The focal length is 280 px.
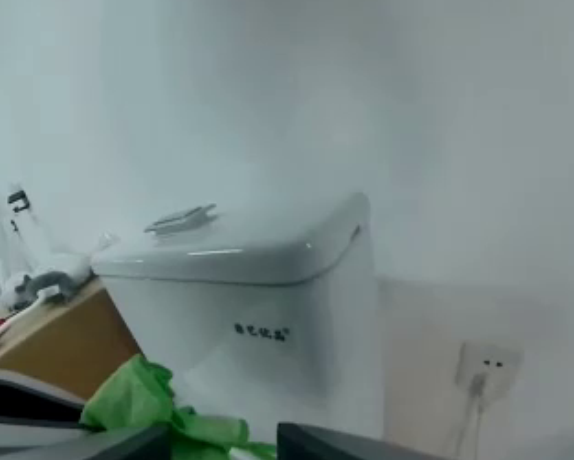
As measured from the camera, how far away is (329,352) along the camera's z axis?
7.10 inches

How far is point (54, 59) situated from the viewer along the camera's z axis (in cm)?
54.0

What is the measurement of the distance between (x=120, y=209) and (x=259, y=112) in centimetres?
47.6

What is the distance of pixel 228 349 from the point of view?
22.3 cm

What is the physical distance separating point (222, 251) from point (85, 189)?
76.1 cm

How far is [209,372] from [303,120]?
312 millimetres

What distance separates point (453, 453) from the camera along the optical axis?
1.280 feet

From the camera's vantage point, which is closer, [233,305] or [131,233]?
[233,305]

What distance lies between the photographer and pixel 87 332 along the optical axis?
1.305 ft

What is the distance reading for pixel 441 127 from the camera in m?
0.27

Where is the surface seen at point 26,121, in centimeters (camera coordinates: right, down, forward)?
(-95.0, -47.8, 76.8)

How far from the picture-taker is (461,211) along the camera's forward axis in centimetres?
29.5

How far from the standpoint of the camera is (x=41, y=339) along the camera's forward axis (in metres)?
0.32

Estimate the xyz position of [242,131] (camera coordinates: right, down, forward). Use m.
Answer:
(-0.057, -0.138, 0.382)

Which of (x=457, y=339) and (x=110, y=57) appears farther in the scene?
(x=110, y=57)

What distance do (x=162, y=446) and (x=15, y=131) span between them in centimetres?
150.6

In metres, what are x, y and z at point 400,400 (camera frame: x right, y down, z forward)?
(0.208, 0.278, 0.417)

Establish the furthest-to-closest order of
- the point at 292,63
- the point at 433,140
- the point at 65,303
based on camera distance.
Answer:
the point at 65,303, the point at 292,63, the point at 433,140

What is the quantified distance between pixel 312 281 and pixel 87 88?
0.69 m

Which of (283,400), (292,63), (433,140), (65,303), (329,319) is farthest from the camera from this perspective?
(65,303)

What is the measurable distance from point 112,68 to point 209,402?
0.62m

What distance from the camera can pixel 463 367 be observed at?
34.5 cm

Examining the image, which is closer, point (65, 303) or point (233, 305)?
point (233, 305)
